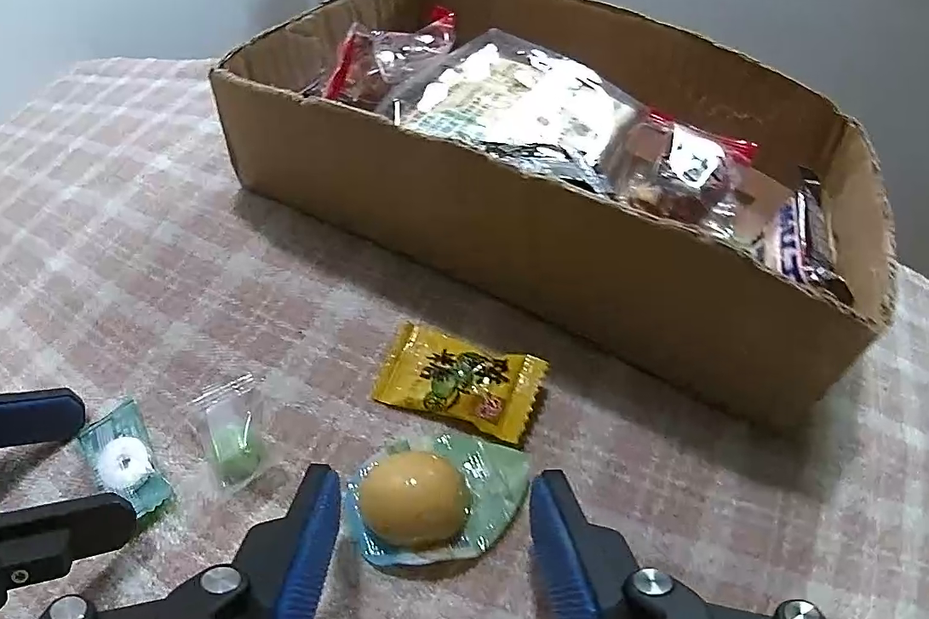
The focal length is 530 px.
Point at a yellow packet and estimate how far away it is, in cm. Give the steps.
Location: (433, 372)
Edge pixels: (387, 356), (534, 404)
Size in the image = sqrt((534 - 387)**2 + (404 - 356)**2) = 155 px
Real size ~ 4.9 cm
Distance = focal length * real size / size in the image = 530 * 4.9 / 155 = 16.8 cm
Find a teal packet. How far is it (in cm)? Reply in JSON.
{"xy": [117, 445], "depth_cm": 14.5}
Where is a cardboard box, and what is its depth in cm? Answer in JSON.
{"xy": [684, 306], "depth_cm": 13.5}
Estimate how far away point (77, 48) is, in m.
0.378
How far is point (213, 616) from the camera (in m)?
0.067
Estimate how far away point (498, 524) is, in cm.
13.7
